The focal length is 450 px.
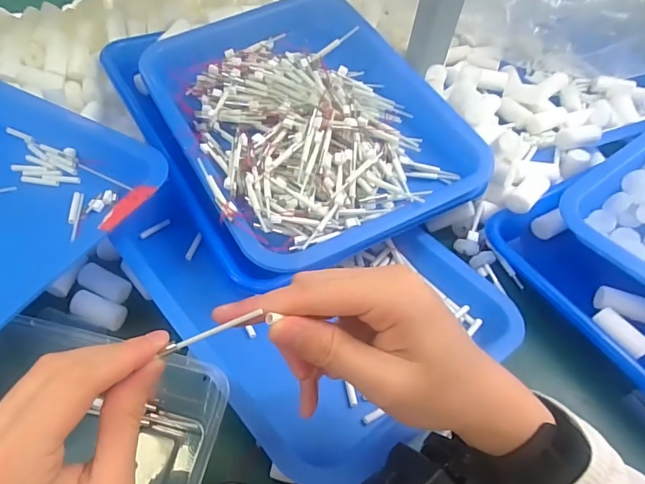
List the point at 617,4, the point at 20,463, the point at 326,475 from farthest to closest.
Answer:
the point at 617,4
the point at 326,475
the point at 20,463

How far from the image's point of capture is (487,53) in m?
0.601

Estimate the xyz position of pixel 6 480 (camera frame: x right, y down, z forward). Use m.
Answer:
(-0.102, 0.077, 0.129)

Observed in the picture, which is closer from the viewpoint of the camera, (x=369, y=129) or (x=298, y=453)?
(x=298, y=453)

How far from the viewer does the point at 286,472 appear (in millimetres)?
240

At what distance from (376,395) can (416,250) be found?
0.716 feet

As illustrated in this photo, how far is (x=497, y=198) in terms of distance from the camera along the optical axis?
428 mm

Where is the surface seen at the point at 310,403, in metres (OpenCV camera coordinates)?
(-0.007, 0.083, 0.226)

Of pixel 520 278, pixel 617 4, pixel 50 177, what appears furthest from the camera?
pixel 617 4

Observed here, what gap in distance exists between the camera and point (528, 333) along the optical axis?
0.385 meters

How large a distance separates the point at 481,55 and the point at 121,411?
58.6cm

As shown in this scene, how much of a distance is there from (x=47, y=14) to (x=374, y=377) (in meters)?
0.498

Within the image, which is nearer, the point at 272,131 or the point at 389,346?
the point at 389,346

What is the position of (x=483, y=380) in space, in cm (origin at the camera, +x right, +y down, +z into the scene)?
(7.1, 6.4, 21.0)

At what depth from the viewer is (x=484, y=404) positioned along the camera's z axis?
0.676ft

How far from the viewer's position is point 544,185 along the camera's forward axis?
0.428 m

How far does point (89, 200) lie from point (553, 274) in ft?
1.335

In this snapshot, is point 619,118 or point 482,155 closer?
point 482,155

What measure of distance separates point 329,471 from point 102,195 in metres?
0.259

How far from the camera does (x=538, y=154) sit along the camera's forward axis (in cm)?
48.2

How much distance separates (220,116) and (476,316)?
271mm

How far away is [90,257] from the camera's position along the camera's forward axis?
1.221ft

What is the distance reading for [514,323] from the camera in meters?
0.345
